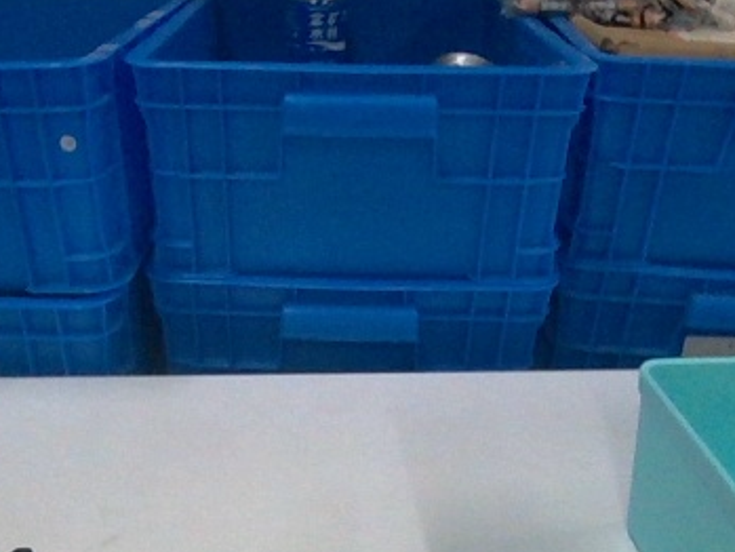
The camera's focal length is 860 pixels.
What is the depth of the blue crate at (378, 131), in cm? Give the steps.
Physical span ≈ 28.6 cm
Endpoints: (148, 131), (571, 131)
Span in pixels = 571 − 148 = 423 px
Distance = focal length × physical span ÷ span in pixels = 860 × 28.6 ÷ 423 = 58.1 cm
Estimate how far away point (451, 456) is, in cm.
52.9
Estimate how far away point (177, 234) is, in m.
0.615
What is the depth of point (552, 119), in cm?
56.9
